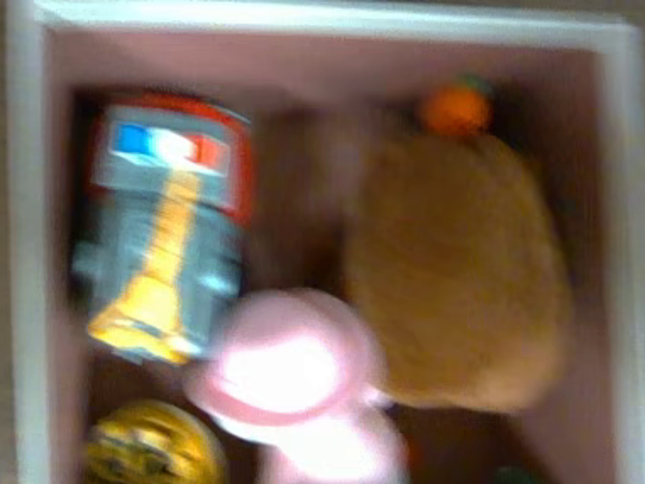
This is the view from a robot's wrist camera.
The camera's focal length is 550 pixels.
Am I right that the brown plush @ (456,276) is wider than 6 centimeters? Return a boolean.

True

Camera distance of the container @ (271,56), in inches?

7.6 inches.

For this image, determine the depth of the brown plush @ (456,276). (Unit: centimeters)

18.8 centimeters.

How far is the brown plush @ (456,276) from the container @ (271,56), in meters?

0.100 meters.

